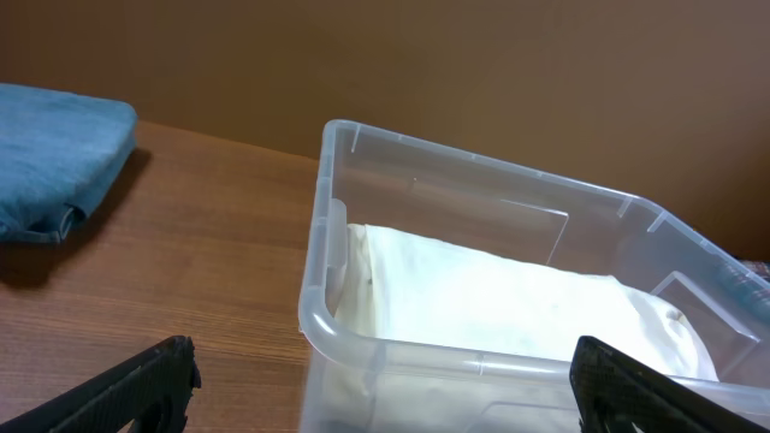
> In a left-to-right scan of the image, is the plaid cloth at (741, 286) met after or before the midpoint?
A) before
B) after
B)
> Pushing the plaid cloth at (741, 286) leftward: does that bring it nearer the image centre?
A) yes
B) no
A)
